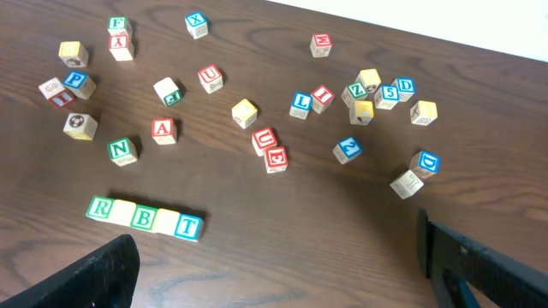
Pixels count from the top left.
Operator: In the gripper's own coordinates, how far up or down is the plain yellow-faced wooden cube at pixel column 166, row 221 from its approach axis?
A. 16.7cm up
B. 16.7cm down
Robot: B
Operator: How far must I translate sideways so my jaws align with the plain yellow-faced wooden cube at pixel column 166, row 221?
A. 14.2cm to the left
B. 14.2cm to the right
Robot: A
